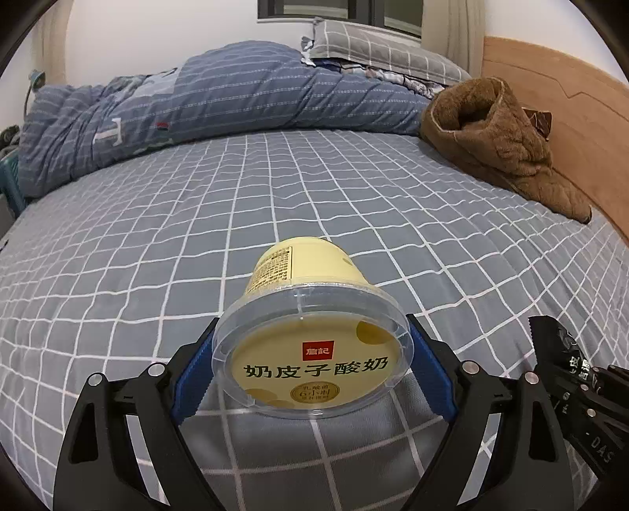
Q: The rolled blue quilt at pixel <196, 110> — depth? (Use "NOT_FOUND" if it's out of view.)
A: about 49.0cm
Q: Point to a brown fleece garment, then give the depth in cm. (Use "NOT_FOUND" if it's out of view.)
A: <498, 137>, 32.4cm
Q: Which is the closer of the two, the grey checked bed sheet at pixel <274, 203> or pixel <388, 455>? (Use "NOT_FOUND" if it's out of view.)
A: pixel <388, 455>
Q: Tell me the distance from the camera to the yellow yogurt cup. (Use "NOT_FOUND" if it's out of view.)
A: about 7.9cm
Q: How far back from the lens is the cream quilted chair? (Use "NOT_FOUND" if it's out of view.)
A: NOT_FOUND
